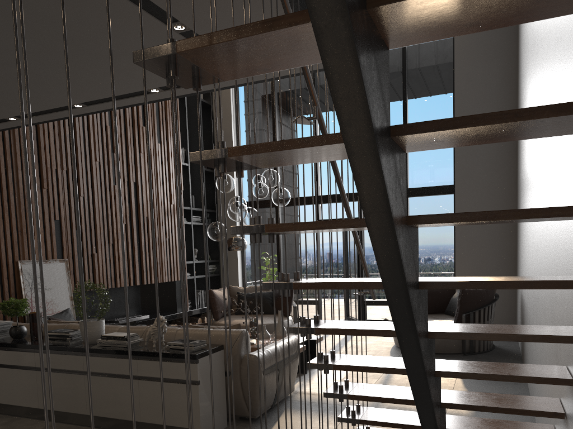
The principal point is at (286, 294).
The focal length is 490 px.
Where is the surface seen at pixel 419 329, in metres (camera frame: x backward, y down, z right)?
(-1.79, 0.13, 0.49)

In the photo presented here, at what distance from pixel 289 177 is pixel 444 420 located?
7.88m

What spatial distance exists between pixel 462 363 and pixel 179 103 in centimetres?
839

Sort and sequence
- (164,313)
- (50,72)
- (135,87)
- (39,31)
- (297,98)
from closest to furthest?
(39,31)
(50,72)
(135,87)
(164,313)
(297,98)

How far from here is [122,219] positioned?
1.13 metres

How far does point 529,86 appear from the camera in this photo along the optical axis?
4977 mm

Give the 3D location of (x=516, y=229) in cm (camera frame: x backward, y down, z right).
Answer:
(-807, -106, 379)

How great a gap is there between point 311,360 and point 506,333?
0.98m

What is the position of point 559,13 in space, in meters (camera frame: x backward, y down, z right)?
(-1.10, -0.63, 0.61)

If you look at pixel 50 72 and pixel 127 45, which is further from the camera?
pixel 50 72

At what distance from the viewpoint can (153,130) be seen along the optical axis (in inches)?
318

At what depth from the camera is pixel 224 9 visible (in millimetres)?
2404

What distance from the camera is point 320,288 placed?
1911 millimetres

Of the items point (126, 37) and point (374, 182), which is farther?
point (126, 37)

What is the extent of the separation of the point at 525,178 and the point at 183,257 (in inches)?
207

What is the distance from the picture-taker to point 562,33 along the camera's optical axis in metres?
2.41

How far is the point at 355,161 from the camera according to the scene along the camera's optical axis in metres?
1.20

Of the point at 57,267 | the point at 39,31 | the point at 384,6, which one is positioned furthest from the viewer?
the point at 57,267

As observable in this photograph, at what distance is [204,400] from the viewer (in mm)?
3800

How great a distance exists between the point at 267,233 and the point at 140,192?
6.51 metres

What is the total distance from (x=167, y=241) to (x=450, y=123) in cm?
761

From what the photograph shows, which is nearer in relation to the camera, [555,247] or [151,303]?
[555,247]

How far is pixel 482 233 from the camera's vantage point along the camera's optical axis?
8.27 metres
